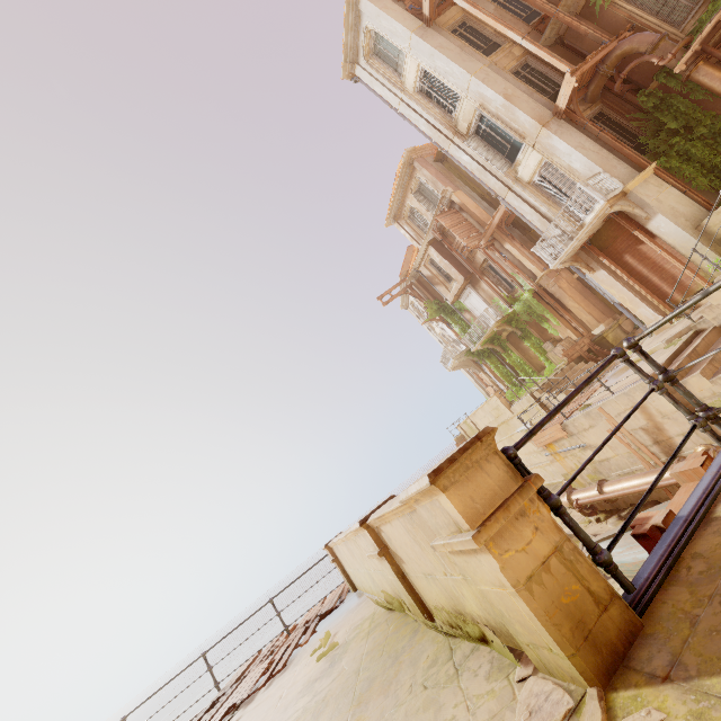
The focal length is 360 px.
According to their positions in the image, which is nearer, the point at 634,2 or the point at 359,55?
the point at 634,2

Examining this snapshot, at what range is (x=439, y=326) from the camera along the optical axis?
31.6 meters

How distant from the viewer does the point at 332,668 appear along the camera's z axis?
4590 millimetres

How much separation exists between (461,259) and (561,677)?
25.5 meters

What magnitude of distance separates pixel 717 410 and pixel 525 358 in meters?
24.0

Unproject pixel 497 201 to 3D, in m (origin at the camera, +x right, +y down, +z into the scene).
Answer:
(8.76, -10.20, 23.08)

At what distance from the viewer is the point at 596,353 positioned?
18.8m

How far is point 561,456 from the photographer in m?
13.1

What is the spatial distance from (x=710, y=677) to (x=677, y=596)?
20.0 inches

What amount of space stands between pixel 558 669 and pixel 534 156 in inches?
679

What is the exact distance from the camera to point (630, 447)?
10.4 metres

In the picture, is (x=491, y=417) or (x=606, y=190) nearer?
(x=606, y=190)

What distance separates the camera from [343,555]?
24.5ft

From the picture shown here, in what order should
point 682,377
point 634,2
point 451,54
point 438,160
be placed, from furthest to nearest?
point 438,160, point 451,54, point 634,2, point 682,377

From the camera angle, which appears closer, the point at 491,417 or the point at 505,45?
the point at 505,45

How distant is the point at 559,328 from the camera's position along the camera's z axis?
21.4 m

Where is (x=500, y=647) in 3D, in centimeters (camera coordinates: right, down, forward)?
(90, 185, 232)

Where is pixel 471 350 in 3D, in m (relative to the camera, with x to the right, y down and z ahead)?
(8.02, -0.69, 26.06)

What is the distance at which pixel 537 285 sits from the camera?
21.6m

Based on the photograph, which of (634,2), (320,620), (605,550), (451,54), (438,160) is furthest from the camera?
(438,160)

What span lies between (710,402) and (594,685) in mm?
10125

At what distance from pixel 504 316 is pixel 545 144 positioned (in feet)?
40.9

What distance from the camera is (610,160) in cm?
1272
